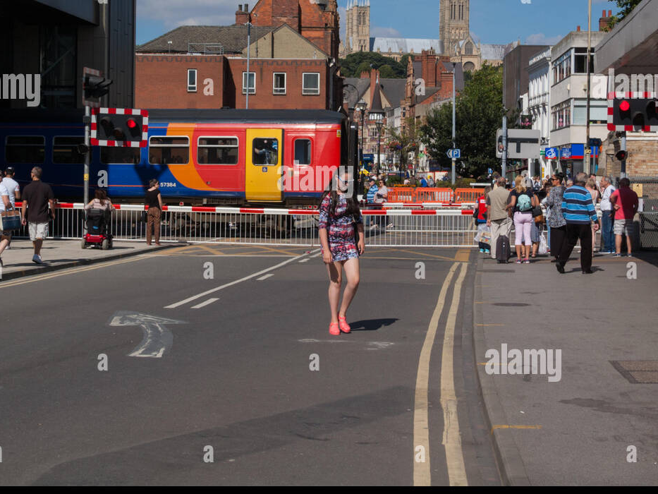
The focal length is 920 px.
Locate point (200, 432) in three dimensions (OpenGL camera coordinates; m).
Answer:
(-0.87, -1.26, -6.28)

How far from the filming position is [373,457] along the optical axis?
5.79 meters

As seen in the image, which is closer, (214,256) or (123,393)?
(123,393)

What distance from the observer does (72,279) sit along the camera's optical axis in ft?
51.6

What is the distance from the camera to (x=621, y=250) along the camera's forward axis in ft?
70.2

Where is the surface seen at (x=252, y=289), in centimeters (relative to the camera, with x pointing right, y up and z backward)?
(-122, -68, -1467)

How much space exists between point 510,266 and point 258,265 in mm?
5162

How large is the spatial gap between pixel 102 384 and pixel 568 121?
6292 cm

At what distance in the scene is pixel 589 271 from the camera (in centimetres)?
1706

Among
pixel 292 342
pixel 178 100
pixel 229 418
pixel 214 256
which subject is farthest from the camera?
pixel 178 100

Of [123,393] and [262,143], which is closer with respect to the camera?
[123,393]

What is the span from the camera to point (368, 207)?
31.0m

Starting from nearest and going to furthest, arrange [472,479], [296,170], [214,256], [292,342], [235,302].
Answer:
[472,479] < [292,342] < [235,302] < [214,256] < [296,170]

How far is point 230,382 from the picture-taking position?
790 cm

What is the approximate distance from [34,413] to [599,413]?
4.09 m

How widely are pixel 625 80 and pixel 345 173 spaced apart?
14.1 m

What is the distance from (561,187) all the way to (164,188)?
42.4 feet

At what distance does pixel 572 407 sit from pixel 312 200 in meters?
20.1

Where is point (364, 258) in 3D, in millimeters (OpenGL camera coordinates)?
(821, -264, -21118)

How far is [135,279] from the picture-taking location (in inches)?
629

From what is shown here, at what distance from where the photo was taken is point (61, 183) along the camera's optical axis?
1072 inches

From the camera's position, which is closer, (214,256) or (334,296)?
(334,296)

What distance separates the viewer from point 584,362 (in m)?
8.68
